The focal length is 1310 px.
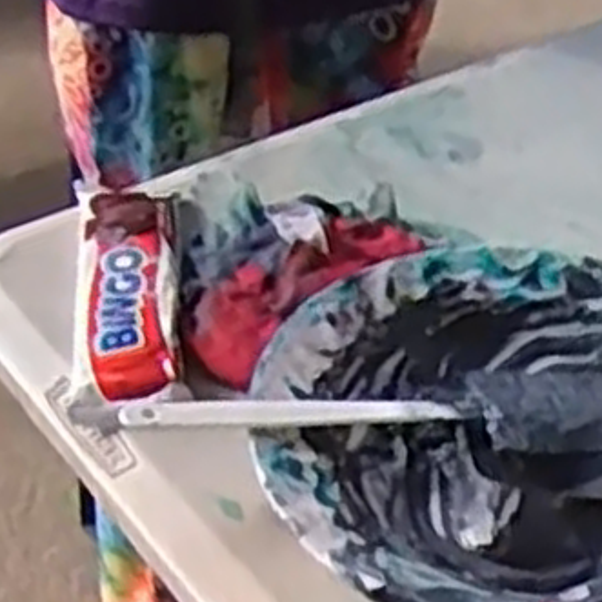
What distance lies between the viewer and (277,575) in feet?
1.585

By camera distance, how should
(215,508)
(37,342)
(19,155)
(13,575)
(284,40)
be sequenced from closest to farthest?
(215,508)
(37,342)
(284,40)
(13,575)
(19,155)

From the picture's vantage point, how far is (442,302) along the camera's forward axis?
1.893 ft

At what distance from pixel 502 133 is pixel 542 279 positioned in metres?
0.153

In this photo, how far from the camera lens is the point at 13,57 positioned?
198.4 centimetres

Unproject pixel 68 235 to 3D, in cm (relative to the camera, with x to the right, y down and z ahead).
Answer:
(-11.0, -3.1, 61.9)

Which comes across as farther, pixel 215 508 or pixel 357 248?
pixel 357 248

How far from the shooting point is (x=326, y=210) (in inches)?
25.49

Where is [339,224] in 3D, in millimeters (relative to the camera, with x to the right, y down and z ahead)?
(18, -36, 625)

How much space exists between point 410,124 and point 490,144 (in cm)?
4.4

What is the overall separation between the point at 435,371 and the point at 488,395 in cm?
4.1

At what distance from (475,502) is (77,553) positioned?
2.963ft

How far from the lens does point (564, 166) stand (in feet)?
2.301

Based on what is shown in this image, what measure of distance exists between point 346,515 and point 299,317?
112 mm

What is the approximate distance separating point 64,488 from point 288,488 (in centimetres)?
102.5

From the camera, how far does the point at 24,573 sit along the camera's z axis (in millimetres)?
1323

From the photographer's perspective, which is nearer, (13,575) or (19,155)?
(13,575)

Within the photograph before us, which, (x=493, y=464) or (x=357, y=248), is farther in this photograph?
(x=357, y=248)

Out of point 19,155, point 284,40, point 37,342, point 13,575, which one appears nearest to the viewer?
point 37,342

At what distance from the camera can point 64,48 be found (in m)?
0.885

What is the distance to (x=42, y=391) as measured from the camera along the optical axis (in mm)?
558

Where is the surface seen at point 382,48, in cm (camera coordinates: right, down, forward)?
(5.8, -18.1, 97.1)

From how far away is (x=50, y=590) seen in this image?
133.3 centimetres
